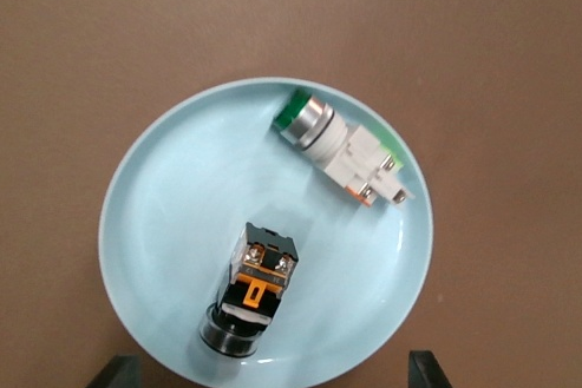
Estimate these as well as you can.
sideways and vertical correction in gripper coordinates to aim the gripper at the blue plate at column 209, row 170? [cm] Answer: Left by 4 centimeters, up by 6 centimeters.
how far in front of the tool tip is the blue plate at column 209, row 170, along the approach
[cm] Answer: 10 centimeters.
